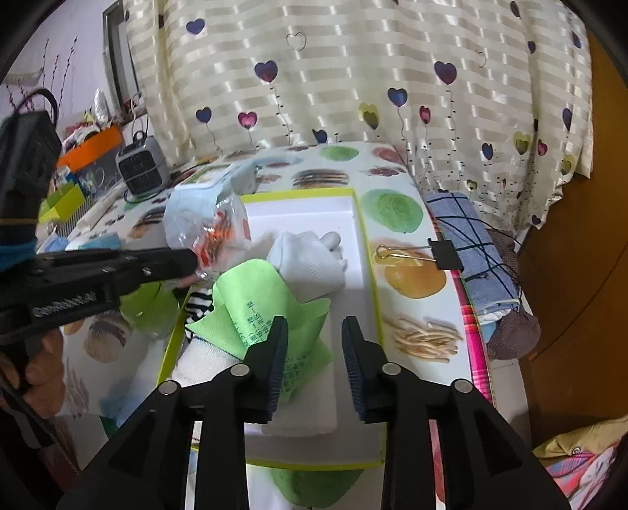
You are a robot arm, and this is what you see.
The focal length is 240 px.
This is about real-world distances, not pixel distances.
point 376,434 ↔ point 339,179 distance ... 0.361 metres.
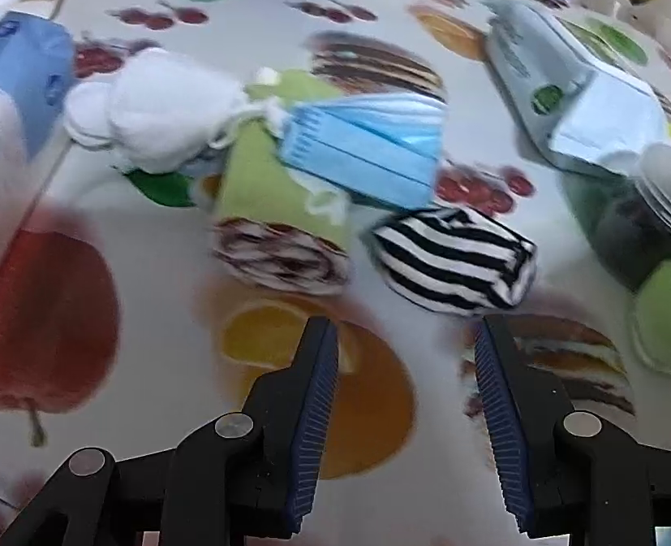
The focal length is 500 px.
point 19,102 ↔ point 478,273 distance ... 0.196 metres.
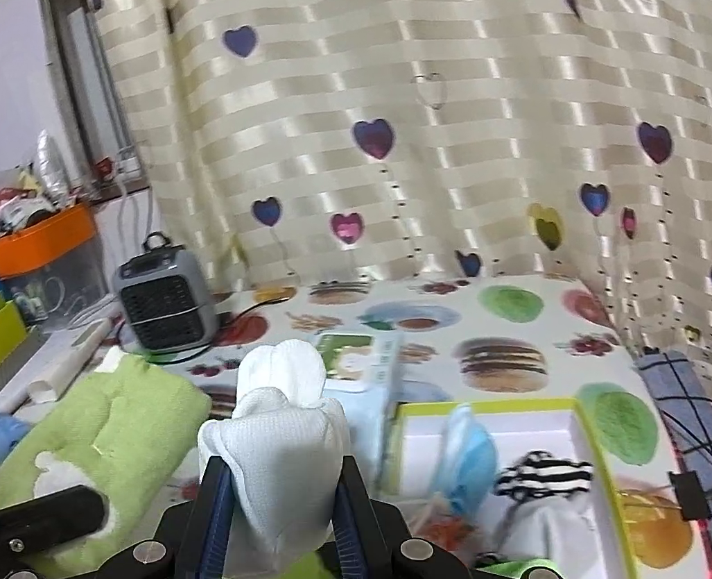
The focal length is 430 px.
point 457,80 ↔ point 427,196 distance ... 0.185 metres.
